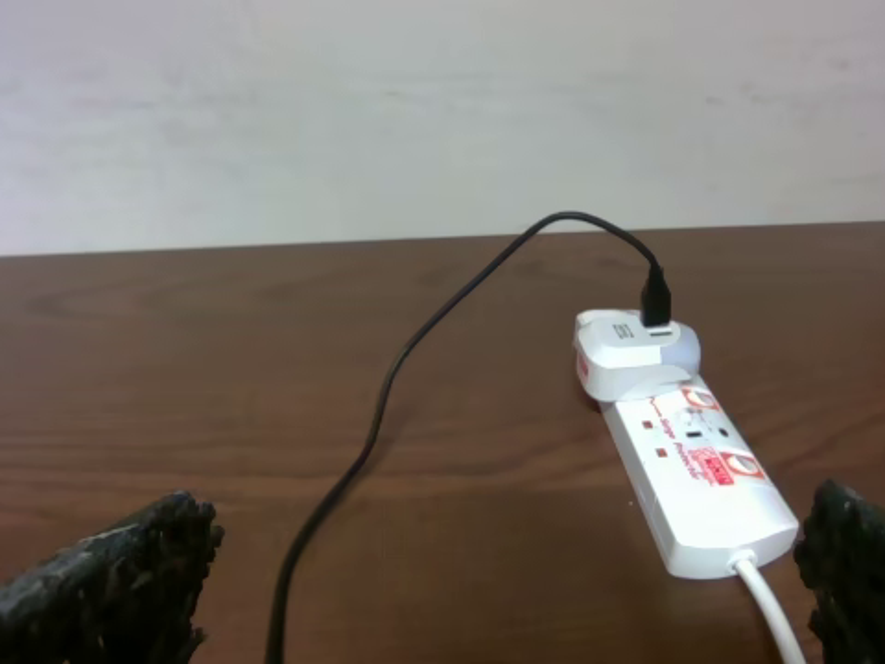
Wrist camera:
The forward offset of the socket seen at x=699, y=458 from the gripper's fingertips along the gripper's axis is 18 cm.
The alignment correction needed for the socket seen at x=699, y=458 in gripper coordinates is 11 cm right and 12 cm down.
